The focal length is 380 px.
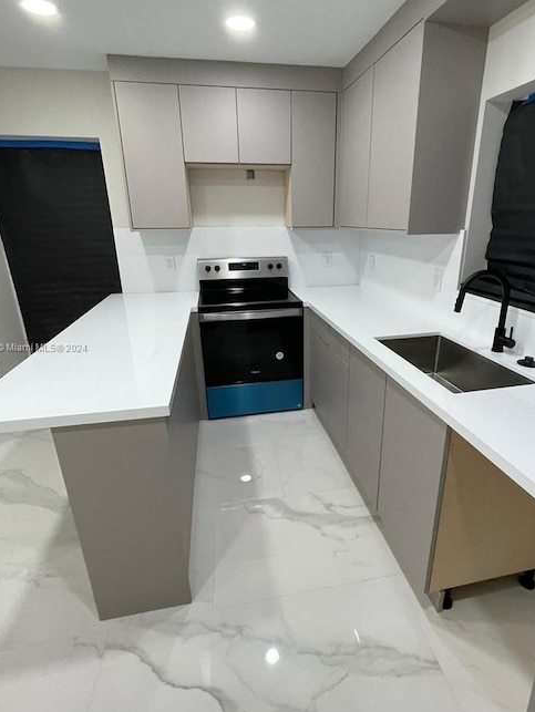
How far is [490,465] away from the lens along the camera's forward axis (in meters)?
1.20

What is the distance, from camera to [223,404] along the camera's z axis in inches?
110

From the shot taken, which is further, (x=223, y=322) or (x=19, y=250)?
(x=19, y=250)

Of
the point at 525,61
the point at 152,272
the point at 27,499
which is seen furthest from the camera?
the point at 152,272

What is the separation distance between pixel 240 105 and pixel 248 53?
273mm

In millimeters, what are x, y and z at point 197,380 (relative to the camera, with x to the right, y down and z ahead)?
(-476, 167, 2694)

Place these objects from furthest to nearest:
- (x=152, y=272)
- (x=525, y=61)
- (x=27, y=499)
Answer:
(x=152, y=272) > (x=27, y=499) > (x=525, y=61)

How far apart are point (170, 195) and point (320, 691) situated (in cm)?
261

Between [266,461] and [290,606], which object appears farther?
[266,461]

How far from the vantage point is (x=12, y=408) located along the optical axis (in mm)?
1191

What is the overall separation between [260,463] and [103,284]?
6.65ft

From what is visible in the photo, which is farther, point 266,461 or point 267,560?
point 266,461

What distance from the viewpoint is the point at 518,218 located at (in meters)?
1.55

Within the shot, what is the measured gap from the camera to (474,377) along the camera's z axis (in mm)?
1597

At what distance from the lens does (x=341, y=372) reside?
6.85 feet

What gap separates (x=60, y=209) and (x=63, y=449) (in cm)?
246

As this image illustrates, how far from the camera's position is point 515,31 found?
1.40m

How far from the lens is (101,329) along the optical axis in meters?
2.05

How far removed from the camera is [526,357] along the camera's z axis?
1.41m

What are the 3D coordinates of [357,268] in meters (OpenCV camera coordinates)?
(0.76, -0.73, 3.05)

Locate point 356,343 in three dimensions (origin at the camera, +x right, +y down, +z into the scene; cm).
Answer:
(43, -6, 175)

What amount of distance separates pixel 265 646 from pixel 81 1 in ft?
8.96

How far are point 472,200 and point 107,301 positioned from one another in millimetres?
2369
